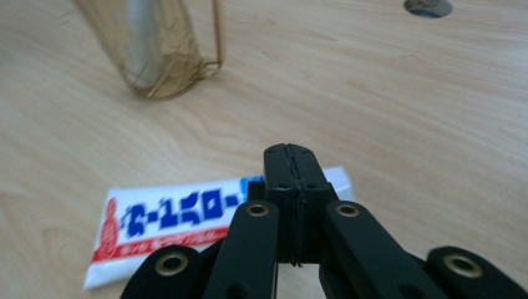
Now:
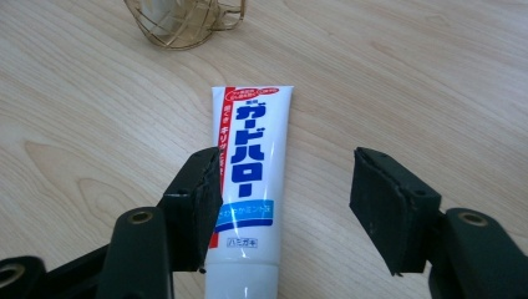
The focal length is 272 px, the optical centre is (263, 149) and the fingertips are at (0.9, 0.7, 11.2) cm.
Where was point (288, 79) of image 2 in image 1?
[266, 119]
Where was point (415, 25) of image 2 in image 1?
[390, 64]
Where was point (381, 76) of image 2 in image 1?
[360, 112]
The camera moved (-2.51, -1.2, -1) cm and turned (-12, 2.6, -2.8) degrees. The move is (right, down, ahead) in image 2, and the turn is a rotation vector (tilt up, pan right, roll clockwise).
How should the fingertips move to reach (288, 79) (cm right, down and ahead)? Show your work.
Same point in image 1: (266, 119)
Lens distortion: small
Corrected for the turn = (266, 119) rotated by (12, -2.6, 2.8) degrees = (256, 59)
Disparity in x = 256 - 288 = -32 px
Pixels from centre = 256 - 263 = -7 px
Depth = (focal length × move right - pixels from centre × move ahead) / disparity = (272 × (-2.51) - (-7) × (-1)) / (-32) = (-682.72 - 7) / (-32) = -689.72 / (-32) = 21.6 cm
Right of the camera = (x - centre x) × depth / focal length = (288 - 263) × 21.6 / 272 = 2.0 cm
Down from the camera = (y - centre y) × depth / focal length = (79 - 149) × 21.6 / 272 = -5.6 cm
Offset = (right, down, depth) - fingertips = (2.0, -5.6, 21.6) - (0.9, 0.7, 11.2) = (1.1, -6.3, 10.4) cm
Between the fingers? no
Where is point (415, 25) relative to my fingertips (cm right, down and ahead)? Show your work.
Same point in image 1: (390, 64)
Lens distortion: small
Corrected for the turn = (390, 64) rotated by (12, -2.6, 2.8) degrees = (392, 6)
Disparity in x = 392 - 415 = -23 px
Pixels from centre = 392 - 263 = 129 px
Depth = (focal length × move right - pixels from centre × move ahead) / disparity = (272 × (-2.51) - 129 × (-1)) / (-23) = (-682.72 - (-129)) / (-23) = -553.72 / (-23) = 24.1 cm
Right of the camera ≈ 13.6 cm
Down from the camera ≈ -11.1 cm
Offset = (right, down, depth) - fingertips = (13.6, -11.1, 24.1) - (0.9, 0.7, 11.2) = (12.7, -11.8, 12.9) cm
Between the fingers? no
